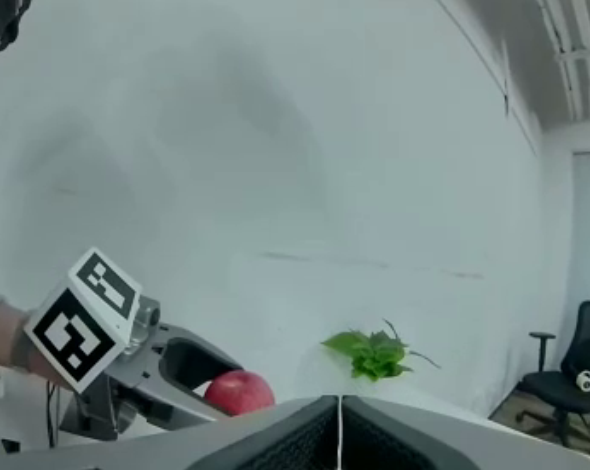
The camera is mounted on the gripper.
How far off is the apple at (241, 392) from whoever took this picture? 23.7 cm
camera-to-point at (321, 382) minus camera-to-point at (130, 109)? 15.7 cm
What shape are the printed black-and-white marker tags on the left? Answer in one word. Square
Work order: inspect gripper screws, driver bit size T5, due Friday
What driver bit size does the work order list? T5
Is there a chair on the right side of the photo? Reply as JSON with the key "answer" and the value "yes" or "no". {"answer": "yes"}
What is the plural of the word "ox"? Oxen
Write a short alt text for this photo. Gripper holding an apple near green leaves
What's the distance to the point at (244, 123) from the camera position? 44.2 cm
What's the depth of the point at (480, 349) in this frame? 98.0 cm
